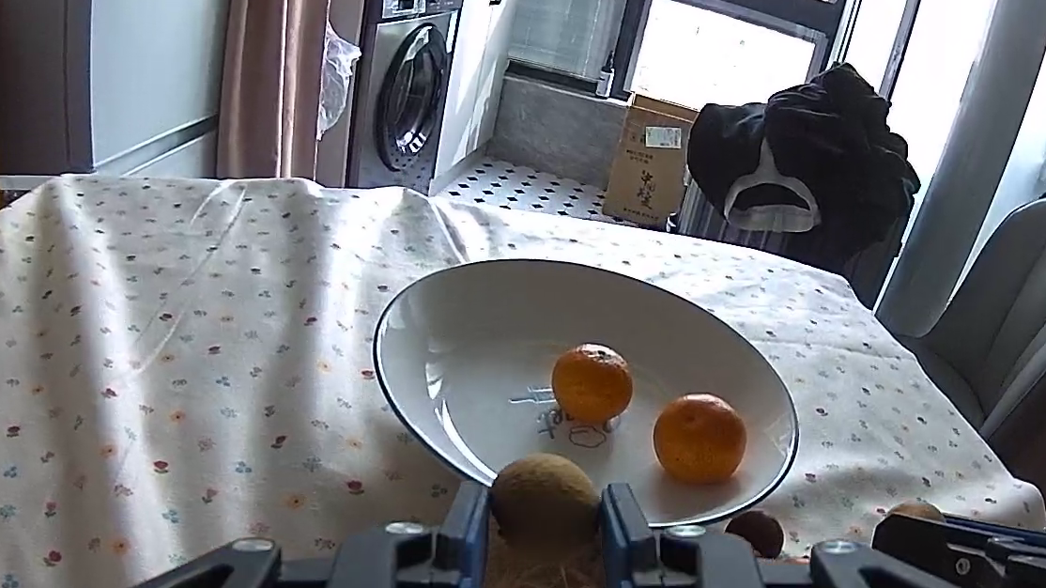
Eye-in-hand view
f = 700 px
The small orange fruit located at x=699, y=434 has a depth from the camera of 12.0 inches.
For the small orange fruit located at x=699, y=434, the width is 1.7 inches.
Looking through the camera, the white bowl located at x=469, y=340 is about 14.5 inches away.
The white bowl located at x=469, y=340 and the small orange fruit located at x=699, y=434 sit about 5.2 inches from each other.
